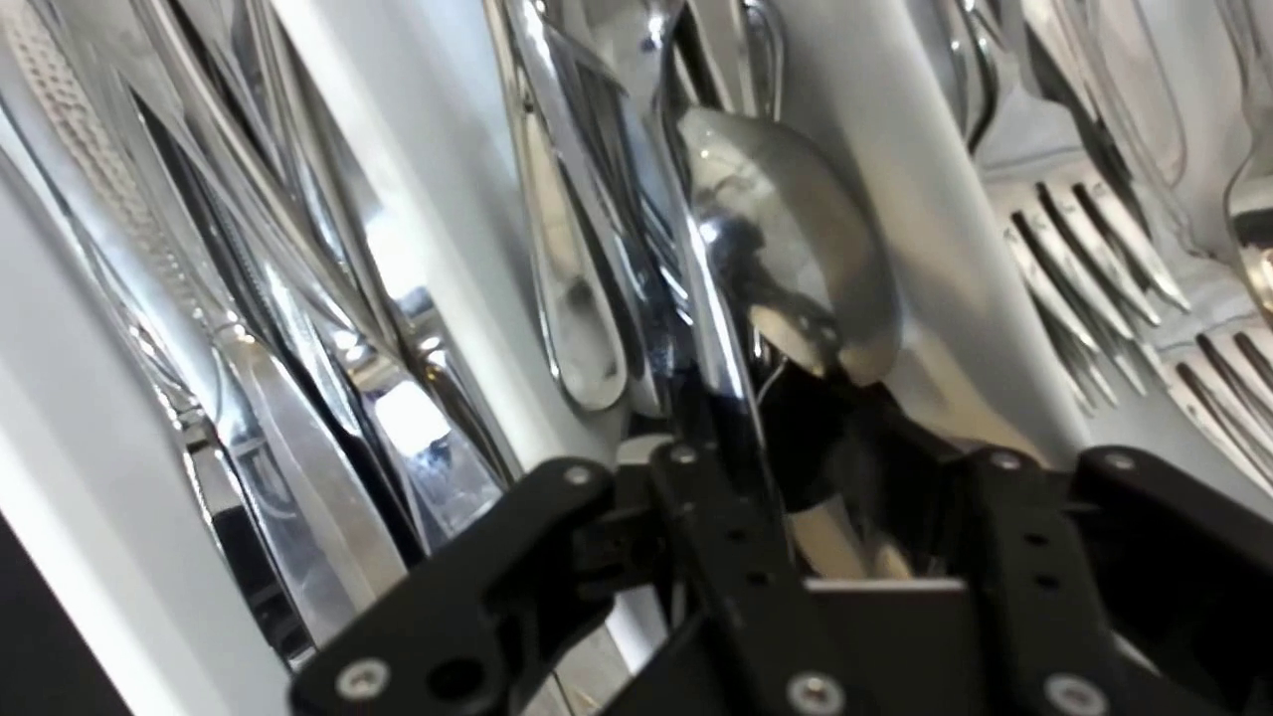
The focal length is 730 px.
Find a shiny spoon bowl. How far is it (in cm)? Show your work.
Location: (795, 238)
Endpoints: (713, 111), (867, 384)
Size in the image = √((867 − 713)² + (384 − 111)²) = 313 px
Real size ≈ 6.4 cm
Distance = focal length × real size / size in the image = 730 × 6.4 / 313 = 14.9 cm
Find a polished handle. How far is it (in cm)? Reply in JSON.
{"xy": [711, 318], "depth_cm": 14.5}
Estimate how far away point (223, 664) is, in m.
0.16
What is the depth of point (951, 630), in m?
0.09
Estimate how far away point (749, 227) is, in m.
0.14
